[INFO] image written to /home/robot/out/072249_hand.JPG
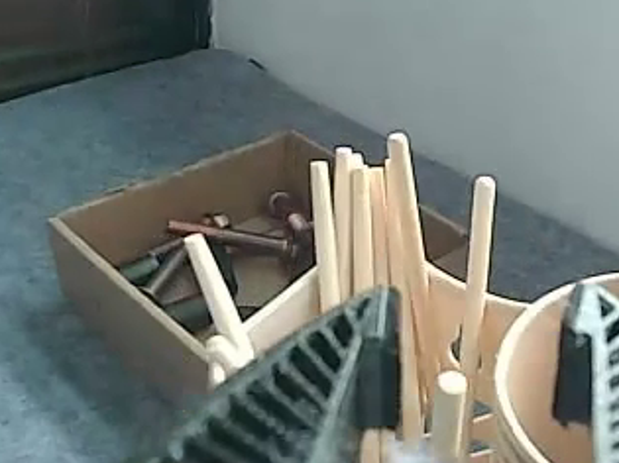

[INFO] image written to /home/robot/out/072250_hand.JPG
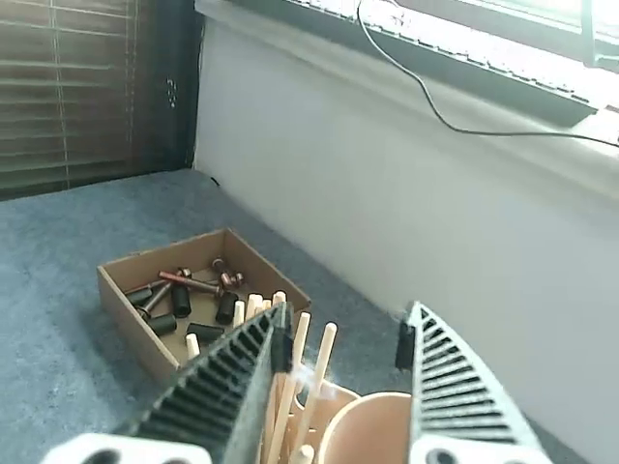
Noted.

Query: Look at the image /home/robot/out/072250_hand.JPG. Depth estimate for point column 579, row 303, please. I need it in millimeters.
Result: 384 millimetres
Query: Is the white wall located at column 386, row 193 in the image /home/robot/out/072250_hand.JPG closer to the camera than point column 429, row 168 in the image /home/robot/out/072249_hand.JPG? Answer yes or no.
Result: yes
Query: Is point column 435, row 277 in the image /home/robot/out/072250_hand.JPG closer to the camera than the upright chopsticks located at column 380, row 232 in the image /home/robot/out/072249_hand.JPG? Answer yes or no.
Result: no
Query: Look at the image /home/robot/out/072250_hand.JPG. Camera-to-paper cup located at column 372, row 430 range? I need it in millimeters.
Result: 210 millimetres
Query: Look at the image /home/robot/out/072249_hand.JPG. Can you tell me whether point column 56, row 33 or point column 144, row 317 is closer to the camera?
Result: point column 144, row 317
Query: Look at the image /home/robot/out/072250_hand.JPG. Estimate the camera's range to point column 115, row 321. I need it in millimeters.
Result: 421 millimetres
